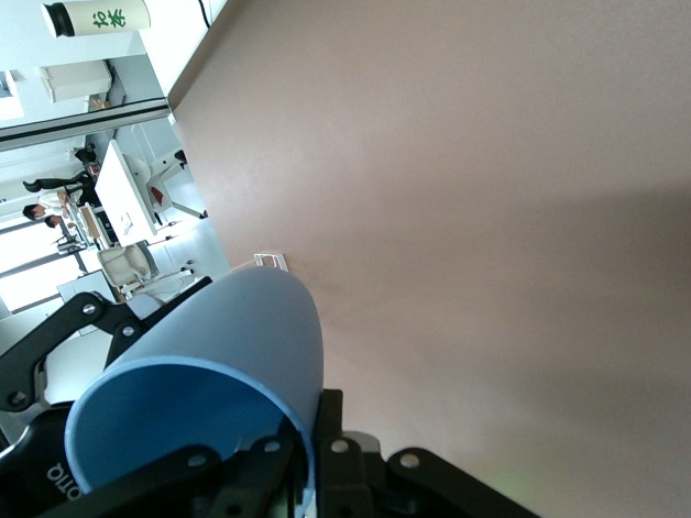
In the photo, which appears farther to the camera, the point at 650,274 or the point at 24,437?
the point at 650,274

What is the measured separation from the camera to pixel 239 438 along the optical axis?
17.9cm

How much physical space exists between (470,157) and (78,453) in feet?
1.379

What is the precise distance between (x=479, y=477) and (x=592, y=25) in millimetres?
624

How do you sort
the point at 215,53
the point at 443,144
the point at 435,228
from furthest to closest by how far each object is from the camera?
the point at 215,53
the point at 435,228
the point at 443,144

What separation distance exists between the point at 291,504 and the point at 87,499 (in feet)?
0.162

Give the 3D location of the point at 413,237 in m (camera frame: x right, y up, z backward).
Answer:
(0.091, 0.029, -0.571)

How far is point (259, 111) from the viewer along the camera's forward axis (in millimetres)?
775

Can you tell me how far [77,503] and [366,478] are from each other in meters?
0.066

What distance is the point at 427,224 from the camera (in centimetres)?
54.2

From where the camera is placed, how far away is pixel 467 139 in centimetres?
44.4

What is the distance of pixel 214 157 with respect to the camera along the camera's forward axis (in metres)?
1.039

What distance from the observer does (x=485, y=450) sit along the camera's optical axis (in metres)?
0.621

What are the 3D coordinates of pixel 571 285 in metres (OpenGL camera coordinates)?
(0.221, -0.026, -0.413)

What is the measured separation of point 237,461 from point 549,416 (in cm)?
48.9

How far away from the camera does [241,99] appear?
811 mm

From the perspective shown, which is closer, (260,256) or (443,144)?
(443,144)

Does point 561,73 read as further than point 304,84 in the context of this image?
No

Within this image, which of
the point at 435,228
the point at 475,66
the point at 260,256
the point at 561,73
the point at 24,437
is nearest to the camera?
the point at 24,437

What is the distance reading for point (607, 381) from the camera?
42.1 cm

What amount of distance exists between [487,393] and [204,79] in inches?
32.47

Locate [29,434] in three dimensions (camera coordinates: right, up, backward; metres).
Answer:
(-0.160, -0.089, -0.213)

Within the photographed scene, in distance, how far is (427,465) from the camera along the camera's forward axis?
10.7 centimetres
